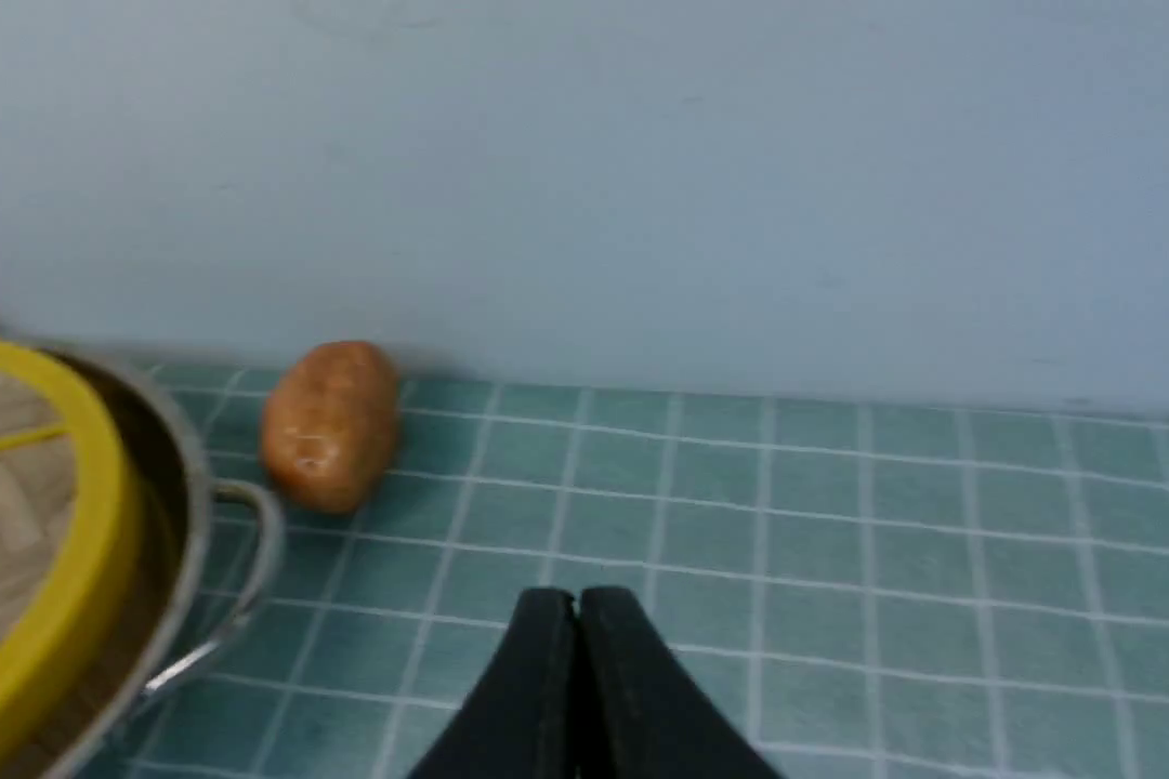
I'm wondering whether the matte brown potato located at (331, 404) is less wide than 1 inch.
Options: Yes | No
No
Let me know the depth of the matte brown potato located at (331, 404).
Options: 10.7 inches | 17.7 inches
17.7 inches
